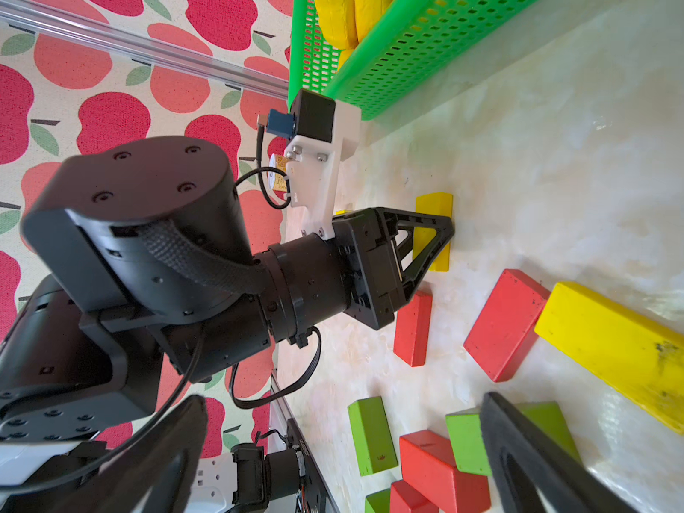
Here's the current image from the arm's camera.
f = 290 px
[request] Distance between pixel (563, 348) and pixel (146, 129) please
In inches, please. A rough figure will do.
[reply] 34 in
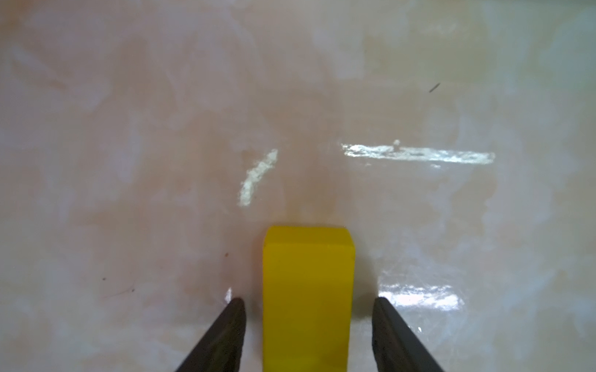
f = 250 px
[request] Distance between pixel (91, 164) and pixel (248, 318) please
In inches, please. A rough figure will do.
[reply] 3 in
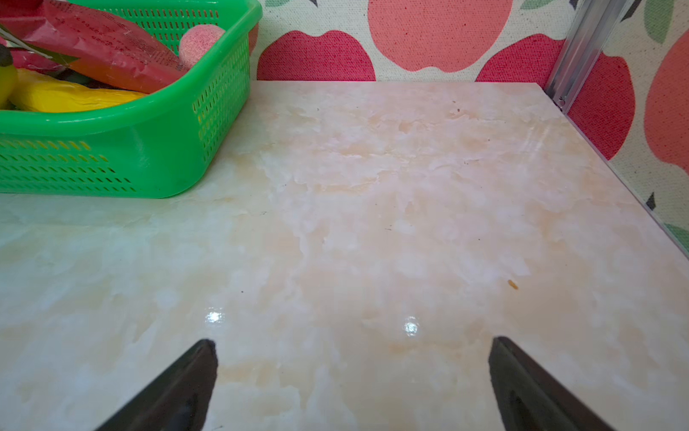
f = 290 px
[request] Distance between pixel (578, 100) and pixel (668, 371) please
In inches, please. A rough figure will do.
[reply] 14 in
